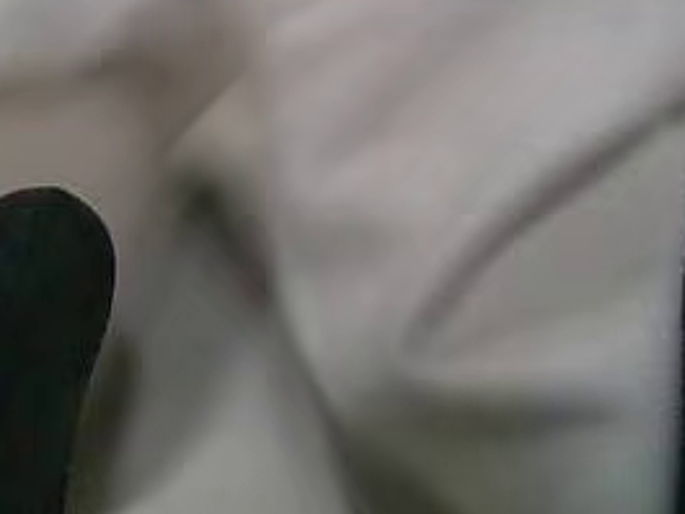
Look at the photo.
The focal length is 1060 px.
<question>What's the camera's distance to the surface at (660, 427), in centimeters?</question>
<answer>approximately 7.9 cm</answer>
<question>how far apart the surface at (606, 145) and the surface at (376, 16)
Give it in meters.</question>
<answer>approximately 0.028 m</answer>
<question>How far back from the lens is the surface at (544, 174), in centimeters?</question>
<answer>approximately 8.1 cm</answer>
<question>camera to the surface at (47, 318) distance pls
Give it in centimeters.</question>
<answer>approximately 8.2 cm</answer>
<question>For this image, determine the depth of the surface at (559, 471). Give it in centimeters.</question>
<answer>approximately 8.0 cm</answer>
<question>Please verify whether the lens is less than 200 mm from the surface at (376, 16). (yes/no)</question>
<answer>yes</answer>
